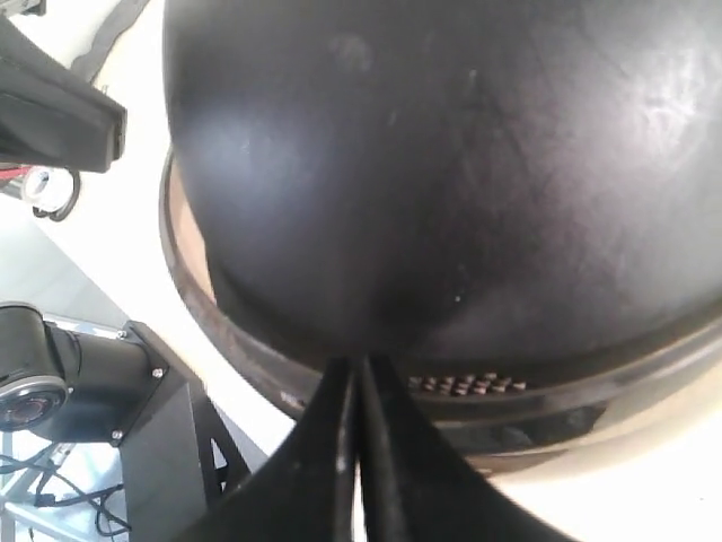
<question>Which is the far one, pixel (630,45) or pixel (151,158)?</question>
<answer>pixel (151,158)</answer>
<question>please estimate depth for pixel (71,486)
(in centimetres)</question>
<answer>roughly 57.4 centimetres</answer>
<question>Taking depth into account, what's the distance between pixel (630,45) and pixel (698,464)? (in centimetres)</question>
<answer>roughly 36.8 centimetres</answer>
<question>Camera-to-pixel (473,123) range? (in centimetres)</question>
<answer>roughly 10.2 centimetres</answer>
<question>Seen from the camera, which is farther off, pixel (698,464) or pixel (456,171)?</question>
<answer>pixel (698,464)</answer>
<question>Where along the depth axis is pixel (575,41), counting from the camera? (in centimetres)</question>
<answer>roughly 9.5 centimetres</answer>
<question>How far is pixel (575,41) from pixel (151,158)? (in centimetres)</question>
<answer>roughly 66.4 centimetres</answer>
